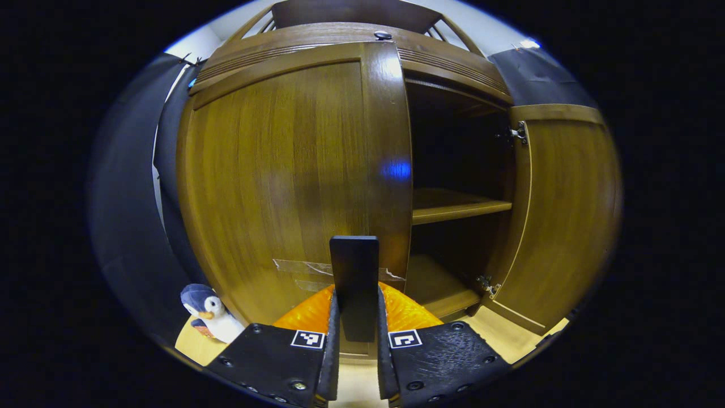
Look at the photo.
Operator: For the dark handle at (354, 283) and the surface at (477, 263), which is farther from the camera?
Robot: The surface at (477, 263).
Operator: the surface at (308, 79) or the surface at (463, 266) nearer to camera
Robot: The surface at (308, 79).
Operator: Which object, the surface at (460, 126) or the surface at (327, 323), has more distance to the camera?
Robot: The surface at (460, 126).
Operator: What's the distance from my viewpoint to the surface at (391, 267), in centimetres?
Robot: 17.6 centimetres.
Operator: How far into the scene is the surface at (271, 85), counting from the camera, in centimetres?
Robot: 13.1 centimetres.
Operator: Distance of the surface at (460, 126) relative to the dark handle at (354, 283), in centimetres?
Robot: 42.7 centimetres.
Operator: Any idea how far the surface at (308, 79) is from the surface at (477, 263), in centimetres?
Robot: 50.4 centimetres.
